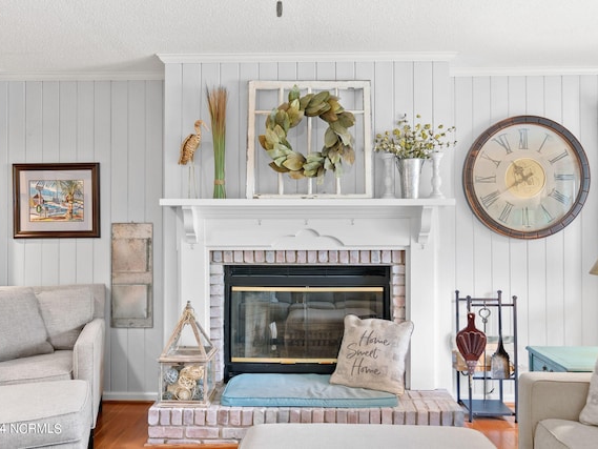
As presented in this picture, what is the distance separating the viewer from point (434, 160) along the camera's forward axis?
10.8ft

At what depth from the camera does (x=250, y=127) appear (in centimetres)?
340

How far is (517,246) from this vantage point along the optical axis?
3.72 m

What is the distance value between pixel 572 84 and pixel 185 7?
270 centimetres

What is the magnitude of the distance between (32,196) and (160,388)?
1.81m

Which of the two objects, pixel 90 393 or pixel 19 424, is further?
pixel 90 393

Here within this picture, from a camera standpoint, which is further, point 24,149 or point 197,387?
point 24,149

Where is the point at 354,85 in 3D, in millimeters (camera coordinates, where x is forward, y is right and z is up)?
(3397, 356, 886)

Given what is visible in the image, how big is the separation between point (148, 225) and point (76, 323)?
82 cm

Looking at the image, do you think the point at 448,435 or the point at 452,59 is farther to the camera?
the point at 452,59

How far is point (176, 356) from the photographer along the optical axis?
121 inches

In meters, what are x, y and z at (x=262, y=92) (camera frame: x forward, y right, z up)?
(3.44, -0.24, 0.86)

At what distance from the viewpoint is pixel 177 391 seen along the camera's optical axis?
308 cm

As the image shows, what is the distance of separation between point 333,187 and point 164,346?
150cm

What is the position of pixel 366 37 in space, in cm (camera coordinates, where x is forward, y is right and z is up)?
(311, 39, 109)

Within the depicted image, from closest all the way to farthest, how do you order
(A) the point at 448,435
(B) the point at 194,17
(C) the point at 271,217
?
(A) the point at 448,435 → (B) the point at 194,17 → (C) the point at 271,217

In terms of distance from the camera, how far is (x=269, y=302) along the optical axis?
11.8ft

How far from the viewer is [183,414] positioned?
3.04 metres

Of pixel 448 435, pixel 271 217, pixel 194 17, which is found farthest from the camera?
pixel 271 217

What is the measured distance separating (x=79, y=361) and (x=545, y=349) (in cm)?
272

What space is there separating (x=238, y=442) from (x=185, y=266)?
1115mm

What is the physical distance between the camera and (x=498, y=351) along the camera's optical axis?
3498 millimetres

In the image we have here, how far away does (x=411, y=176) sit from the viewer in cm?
327
